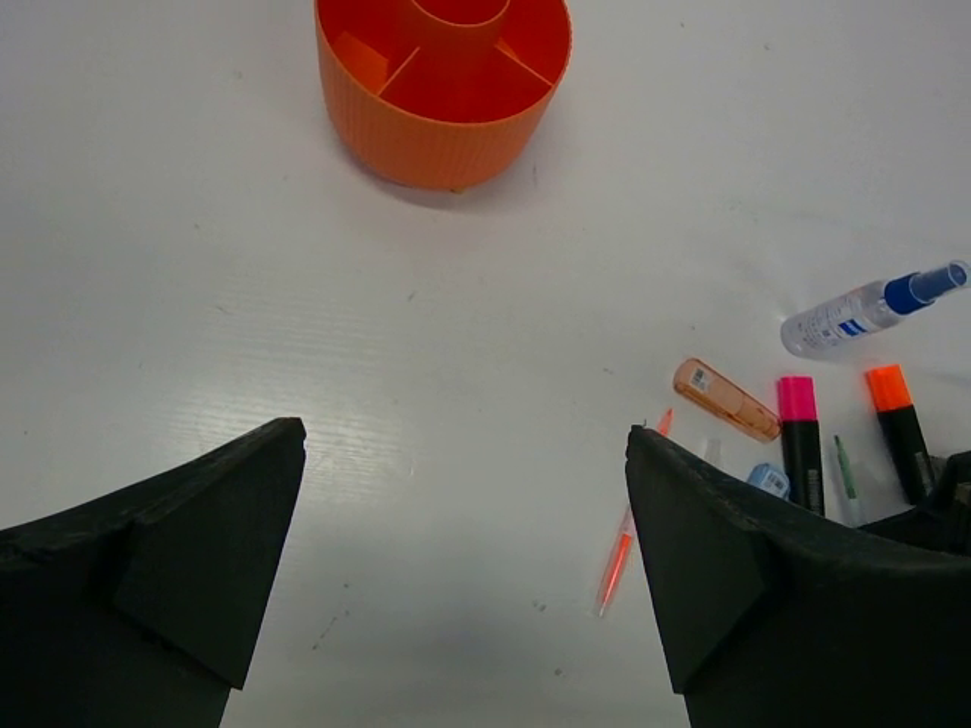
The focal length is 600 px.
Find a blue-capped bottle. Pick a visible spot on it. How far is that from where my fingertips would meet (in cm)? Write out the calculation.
Where the fingertips would meet: pixel (461, 436), depth ≈ 14.9 cm
Blue-capped bottle: pixel (877, 304), depth ≈ 36.9 cm
Forward = object depth - fingertip depth = 36.9 - 14.9 = 22.0 cm
Right of the fingertips ≈ 25.2 cm
Down from the fingertips ≈ -5.8 cm
Total distance = √(forward² + right² + down²) = √(22.0² + 25.2² + (-5.8)²) = 34.0 cm
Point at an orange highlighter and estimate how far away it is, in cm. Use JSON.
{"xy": [612, 587], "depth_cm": 37.9}
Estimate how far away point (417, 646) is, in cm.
34.8
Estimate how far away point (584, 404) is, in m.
0.40
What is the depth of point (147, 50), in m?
0.39
